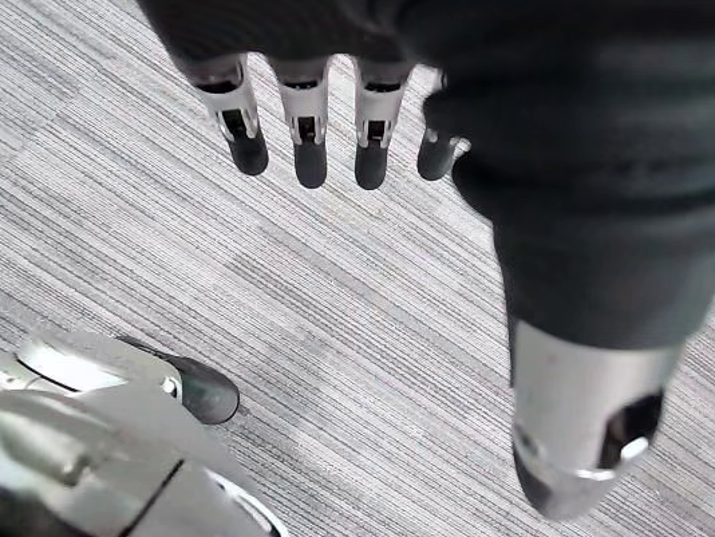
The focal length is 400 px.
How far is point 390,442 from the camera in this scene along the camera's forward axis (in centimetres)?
54.7

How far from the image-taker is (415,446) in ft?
1.819

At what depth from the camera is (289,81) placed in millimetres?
133

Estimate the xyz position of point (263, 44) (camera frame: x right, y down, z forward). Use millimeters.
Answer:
(-20, -47, 87)

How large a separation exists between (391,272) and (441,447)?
0.256 metres

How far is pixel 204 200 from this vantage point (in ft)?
1.808

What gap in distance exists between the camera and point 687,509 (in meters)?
0.640

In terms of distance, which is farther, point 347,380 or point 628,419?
point 347,380

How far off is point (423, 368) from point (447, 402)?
0.193 ft

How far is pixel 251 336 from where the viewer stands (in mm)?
531

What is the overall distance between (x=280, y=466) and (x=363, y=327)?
0.209 meters

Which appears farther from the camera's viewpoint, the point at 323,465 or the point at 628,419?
the point at 323,465

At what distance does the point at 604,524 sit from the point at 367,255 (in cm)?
54.2

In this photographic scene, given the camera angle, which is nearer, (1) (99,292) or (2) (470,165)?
(2) (470,165)

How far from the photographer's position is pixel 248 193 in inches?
22.32

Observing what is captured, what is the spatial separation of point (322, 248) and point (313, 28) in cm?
49.8

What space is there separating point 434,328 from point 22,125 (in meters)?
0.608

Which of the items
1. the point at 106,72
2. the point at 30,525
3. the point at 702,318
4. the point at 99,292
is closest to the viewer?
the point at 702,318

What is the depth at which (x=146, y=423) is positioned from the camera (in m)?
0.156

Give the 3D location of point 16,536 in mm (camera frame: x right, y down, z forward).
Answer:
(-77, 60, 88)

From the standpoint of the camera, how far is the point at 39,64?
0.536m

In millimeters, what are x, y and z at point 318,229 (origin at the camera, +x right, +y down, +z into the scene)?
(-56, -55, 581)

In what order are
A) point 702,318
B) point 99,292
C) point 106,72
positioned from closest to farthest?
point 702,318, point 99,292, point 106,72
